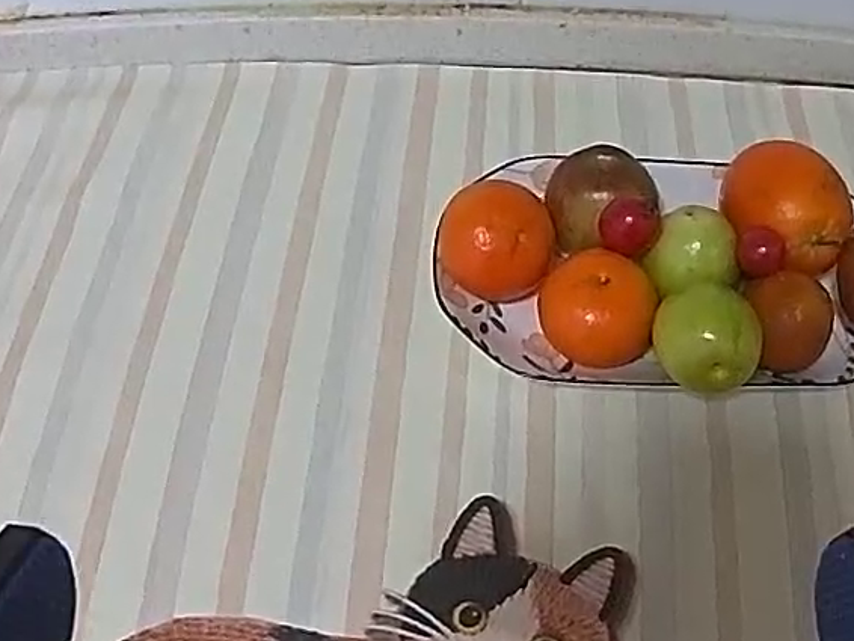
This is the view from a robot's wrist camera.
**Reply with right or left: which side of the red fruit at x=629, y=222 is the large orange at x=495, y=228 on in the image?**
left

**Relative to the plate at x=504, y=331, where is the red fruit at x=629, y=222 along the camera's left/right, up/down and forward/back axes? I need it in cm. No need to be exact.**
right: 6 cm; up: 6 cm; back: 3 cm

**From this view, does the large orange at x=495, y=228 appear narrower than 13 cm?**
yes

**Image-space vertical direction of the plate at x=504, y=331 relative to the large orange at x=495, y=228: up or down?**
down

